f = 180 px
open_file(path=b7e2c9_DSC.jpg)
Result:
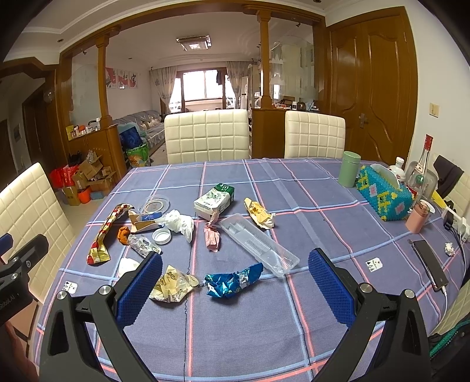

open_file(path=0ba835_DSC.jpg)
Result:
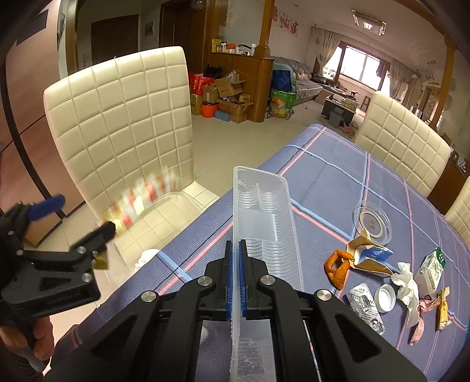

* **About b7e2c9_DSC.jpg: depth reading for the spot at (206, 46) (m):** 3.05
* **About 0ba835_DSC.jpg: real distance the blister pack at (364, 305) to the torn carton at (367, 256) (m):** 0.07
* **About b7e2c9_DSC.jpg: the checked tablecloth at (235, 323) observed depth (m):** 0.21
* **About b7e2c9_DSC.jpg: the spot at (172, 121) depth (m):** 0.74
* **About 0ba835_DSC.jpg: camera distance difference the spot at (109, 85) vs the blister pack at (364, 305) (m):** 0.14
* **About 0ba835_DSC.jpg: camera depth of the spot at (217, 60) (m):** 1.85
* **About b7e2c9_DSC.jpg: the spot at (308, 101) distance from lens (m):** 2.04
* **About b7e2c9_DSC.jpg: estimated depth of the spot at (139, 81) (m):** 3.78
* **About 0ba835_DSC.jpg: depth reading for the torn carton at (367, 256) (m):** 0.18
